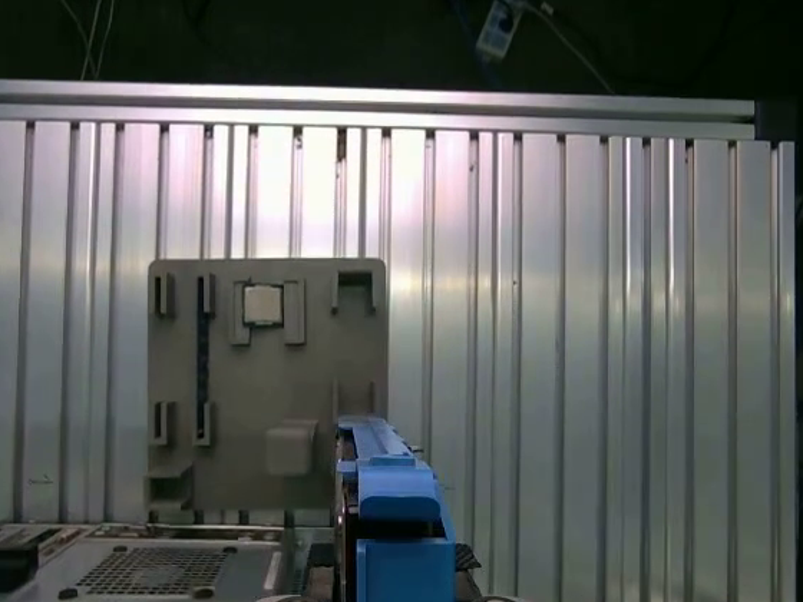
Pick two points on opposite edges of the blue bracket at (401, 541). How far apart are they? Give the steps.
Actual span ≈ 2.1 cm
Opposite edges: (357, 546), (453, 537)
Span in pixels = sqrt((453 - 357)^2 + (546 - 537)^2) = 96 px
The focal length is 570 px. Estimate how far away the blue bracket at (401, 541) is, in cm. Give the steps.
Distance = focal length * actual span / span in pixels = 570 * 2.1 / 96 = 12.5 cm
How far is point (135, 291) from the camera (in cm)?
50.5
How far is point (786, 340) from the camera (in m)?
0.518
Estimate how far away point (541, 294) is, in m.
0.514
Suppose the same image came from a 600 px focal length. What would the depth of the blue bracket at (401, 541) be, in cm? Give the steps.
Distance = focal length * actual span / span in pixels = 600 * 2.1 / 96 = 13.1 cm
